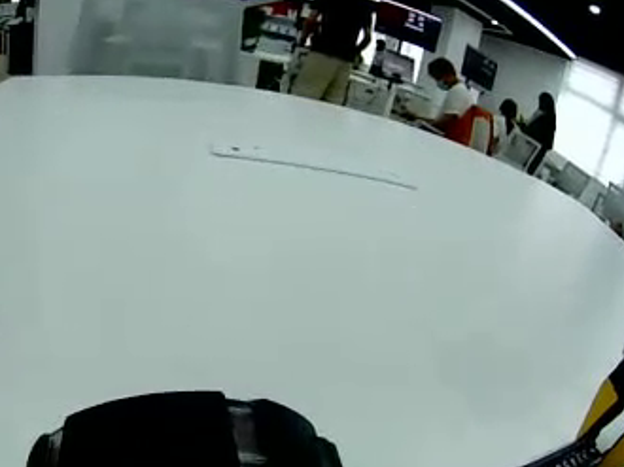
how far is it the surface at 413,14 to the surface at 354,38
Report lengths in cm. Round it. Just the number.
133
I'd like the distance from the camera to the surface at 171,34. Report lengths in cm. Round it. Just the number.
99
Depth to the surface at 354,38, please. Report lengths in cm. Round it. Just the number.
317
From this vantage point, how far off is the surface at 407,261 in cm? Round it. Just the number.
36
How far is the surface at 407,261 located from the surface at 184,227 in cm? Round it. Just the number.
20
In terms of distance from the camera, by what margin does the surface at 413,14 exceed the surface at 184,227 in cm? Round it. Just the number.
362
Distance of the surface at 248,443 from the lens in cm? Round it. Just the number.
7
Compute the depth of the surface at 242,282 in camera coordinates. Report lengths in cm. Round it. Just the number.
25
